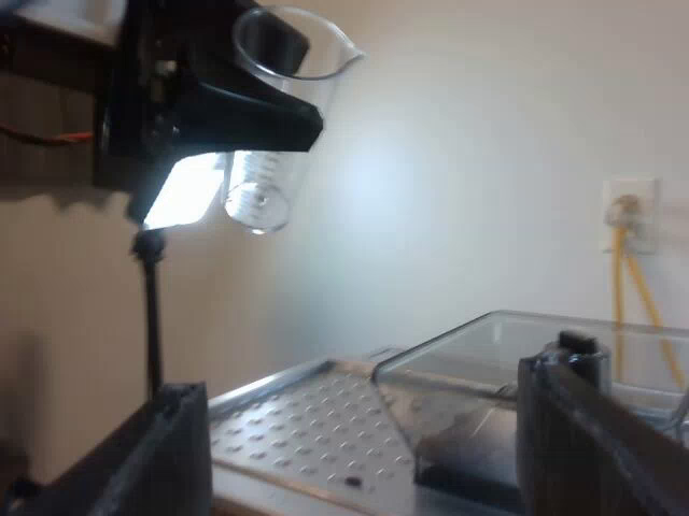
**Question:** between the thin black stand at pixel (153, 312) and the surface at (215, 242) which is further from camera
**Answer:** the surface at (215, 242)

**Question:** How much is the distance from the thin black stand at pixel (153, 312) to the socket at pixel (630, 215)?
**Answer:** approximately 80.0 cm

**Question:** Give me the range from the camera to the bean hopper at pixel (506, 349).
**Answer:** approximately 43.3 cm

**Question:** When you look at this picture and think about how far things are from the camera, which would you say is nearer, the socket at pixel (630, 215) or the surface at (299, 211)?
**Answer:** the socket at pixel (630, 215)

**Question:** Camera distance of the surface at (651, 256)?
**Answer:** approximately 109.9 cm

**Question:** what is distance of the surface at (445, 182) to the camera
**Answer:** approximately 128.4 cm

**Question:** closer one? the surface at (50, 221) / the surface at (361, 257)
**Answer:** the surface at (361, 257)

